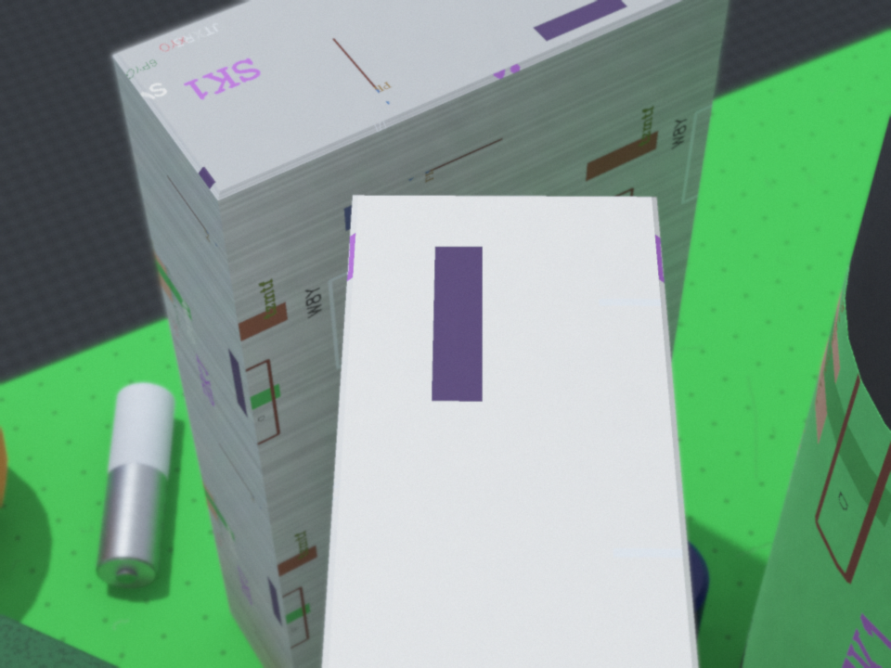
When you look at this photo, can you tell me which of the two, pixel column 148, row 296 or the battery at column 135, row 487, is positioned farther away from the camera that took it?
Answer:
The farther one is pixel column 148, row 296.
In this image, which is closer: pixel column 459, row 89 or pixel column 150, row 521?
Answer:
Pixel column 459, row 89.
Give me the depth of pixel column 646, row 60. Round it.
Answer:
Pixel column 646, row 60 sits about 0.27 meters away.
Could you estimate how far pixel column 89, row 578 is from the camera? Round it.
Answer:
Close to 0.40 meters.
